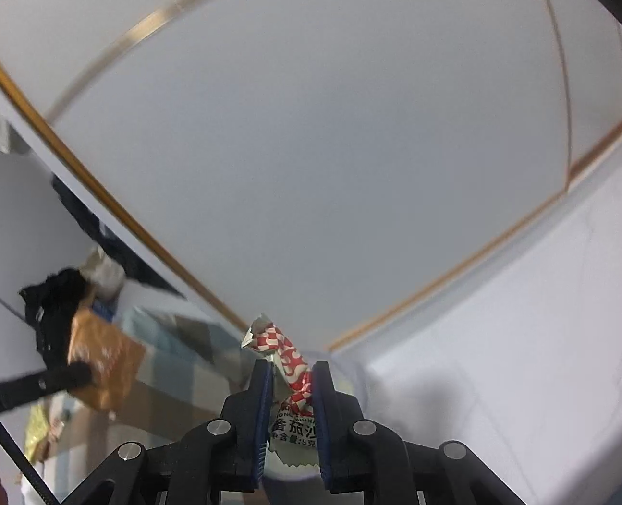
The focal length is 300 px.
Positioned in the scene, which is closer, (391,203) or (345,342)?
(391,203)

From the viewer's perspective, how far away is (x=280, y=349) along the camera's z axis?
0.117 m

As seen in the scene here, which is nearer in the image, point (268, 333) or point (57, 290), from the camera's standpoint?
point (268, 333)

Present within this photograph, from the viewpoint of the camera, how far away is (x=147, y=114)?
0.228 metres

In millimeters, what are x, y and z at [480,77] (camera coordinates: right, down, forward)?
(228, -244, 300)

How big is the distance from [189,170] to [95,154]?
104 mm

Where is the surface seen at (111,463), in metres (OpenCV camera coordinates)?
(-0.052, 0.053, 0.048)

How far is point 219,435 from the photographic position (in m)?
0.066

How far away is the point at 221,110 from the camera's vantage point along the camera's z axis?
0.252m

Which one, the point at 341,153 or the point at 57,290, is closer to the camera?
the point at 341,153

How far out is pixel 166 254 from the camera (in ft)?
1.031

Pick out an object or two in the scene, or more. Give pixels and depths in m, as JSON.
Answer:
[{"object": "crumpled sachet", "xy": [286, 358], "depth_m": 0.116}]

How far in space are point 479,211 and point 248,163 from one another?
0.373m

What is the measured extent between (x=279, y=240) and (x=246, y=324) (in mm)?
142

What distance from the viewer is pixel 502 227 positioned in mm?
478

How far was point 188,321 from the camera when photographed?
43.9cm

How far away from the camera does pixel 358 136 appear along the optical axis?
0.310 m

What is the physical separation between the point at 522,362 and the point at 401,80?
1.719 ft
